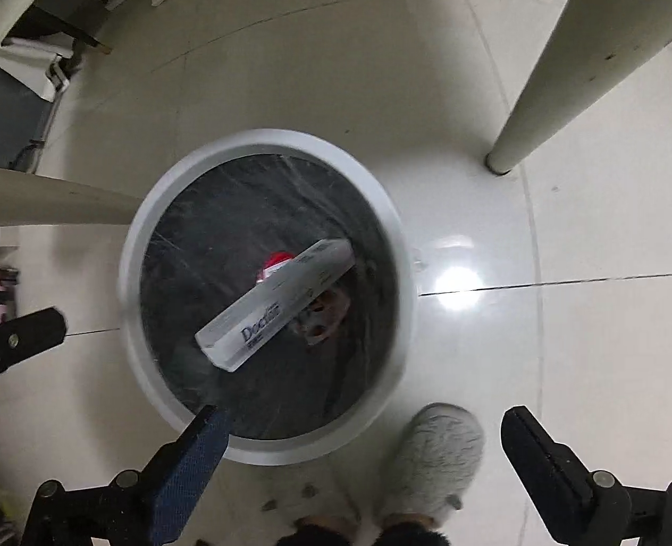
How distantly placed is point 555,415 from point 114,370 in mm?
795

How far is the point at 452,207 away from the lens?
405 millimetres

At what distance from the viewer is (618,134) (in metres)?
0.360

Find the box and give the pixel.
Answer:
(276, 310)

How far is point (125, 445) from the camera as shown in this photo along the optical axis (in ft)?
1.767

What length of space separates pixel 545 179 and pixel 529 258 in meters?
0.123

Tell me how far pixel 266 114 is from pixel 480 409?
20.86 inches

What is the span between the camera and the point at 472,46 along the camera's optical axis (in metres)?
0.408

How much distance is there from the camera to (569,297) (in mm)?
374

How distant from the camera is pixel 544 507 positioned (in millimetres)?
57

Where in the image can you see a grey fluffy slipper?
(430, 464)

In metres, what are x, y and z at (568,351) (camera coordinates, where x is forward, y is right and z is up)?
(0.370, 0.327, -0.101)

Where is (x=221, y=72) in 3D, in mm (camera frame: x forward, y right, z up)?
(479, -206, 361)

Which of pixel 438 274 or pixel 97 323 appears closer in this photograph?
pixel 438 274

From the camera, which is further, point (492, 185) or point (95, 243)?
point (95, 243)

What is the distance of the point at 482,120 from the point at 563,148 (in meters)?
0.135

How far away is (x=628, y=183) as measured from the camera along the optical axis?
0.358 metres

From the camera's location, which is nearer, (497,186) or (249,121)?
(497,186)

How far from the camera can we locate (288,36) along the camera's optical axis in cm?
46.0
